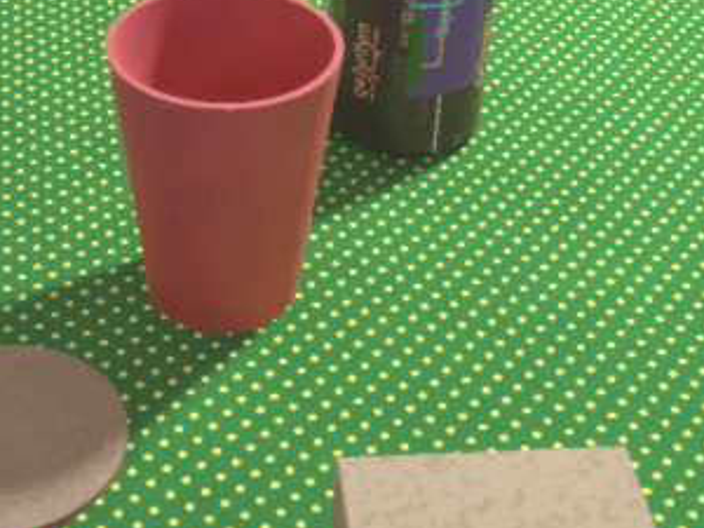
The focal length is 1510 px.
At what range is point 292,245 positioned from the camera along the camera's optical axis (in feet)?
1.884

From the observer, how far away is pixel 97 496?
52.0 cm

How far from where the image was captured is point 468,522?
453 millimetres

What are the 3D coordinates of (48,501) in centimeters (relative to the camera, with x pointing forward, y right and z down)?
(51.5, -10.3, 8.0)

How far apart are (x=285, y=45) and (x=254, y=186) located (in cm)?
7.0

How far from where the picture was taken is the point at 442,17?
63.6 centimetres

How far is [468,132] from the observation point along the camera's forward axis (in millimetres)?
690

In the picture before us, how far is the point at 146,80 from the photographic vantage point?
57.3cm

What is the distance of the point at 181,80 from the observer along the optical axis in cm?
58.7

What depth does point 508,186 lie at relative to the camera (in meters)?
0.675

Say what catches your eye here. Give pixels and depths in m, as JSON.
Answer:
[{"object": "jar", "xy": [411, 5], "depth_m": 0.631}, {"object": "cup", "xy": [224, 158], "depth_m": 0.524}]

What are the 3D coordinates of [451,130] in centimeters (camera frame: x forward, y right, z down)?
(67.9, 4.5, -6.0)
